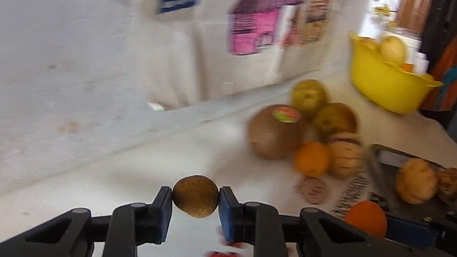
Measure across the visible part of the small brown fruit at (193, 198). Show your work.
Physical span ≈ 2.4 cm
Endpoints: (185, 212), (207, 177)
Span in the image = sqrt((207 - 185)^2 + (212 - 177)^2) = 41 px
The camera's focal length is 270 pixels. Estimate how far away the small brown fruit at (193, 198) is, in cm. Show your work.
Distance from the camera = focal length * physical span / span in the image = 270 * 2.4 / 41 = 15.8 cm
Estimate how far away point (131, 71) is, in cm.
19.6
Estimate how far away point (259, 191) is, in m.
0.220
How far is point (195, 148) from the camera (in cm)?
24.8
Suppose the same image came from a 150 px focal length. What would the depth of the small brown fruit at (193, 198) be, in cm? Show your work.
Distance from the camera = focal length * physical span / span in the image = 150 * 2.4 / 41 = 8.8 cm
